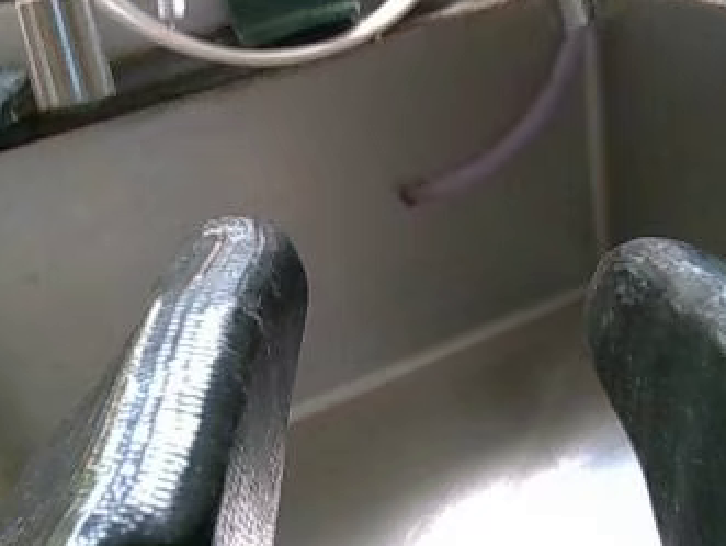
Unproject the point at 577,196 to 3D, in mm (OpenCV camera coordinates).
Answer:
(143, -51, 585)

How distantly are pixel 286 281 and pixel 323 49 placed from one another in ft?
1.246

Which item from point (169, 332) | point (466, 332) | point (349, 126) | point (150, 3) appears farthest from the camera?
point (466, 332)

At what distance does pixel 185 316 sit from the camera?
7.2 cm

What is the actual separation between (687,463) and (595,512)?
428 mm

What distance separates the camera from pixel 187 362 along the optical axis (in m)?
0.067

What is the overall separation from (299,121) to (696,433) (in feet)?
1.389

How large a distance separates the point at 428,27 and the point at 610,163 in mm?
158

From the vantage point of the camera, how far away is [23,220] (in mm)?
445

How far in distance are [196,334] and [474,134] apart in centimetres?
47.8

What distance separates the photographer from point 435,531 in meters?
0.490

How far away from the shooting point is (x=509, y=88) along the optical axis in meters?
0.527

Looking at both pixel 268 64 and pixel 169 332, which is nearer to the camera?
pixel 169 332

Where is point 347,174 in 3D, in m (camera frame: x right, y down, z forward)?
(-0.009, -0.057, 0.510)

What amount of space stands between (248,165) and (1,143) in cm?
12.7

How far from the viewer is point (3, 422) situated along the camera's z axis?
488mm

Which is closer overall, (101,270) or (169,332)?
(169,332)

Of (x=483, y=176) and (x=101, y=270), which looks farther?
(x=483, y=176)

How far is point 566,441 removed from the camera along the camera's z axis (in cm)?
52.2

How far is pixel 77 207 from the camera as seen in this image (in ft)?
1.487

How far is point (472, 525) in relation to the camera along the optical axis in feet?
1.605

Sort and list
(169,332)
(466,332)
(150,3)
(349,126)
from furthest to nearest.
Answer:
1. (466,332)
2. (349,126)
3. (150,3)
4. (169,332)

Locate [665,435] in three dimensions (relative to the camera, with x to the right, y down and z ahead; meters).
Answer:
(0.029, 0.016, 0.085)
